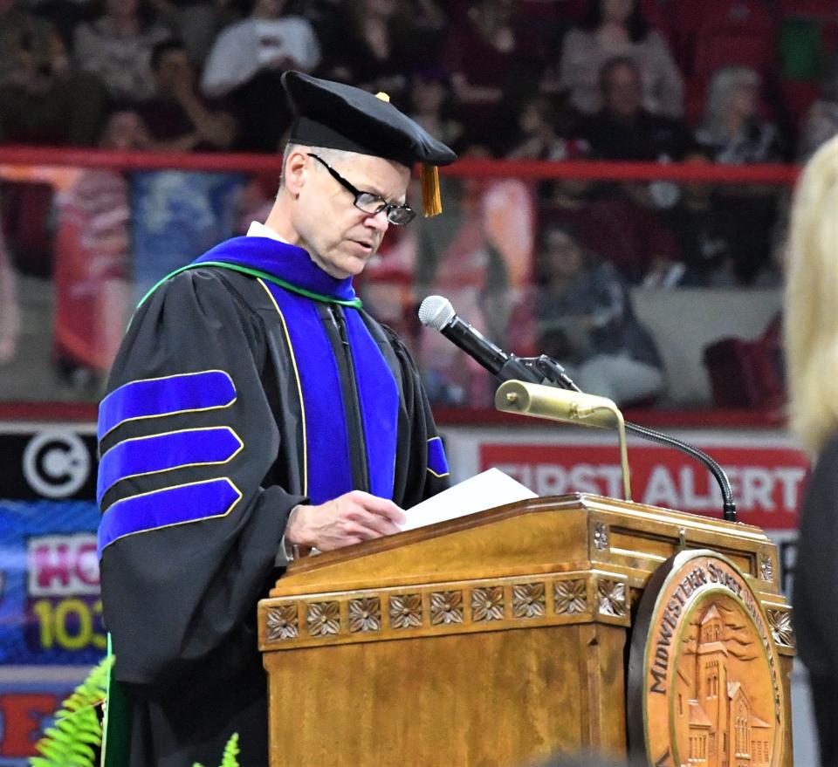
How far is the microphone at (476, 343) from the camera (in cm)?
662.5
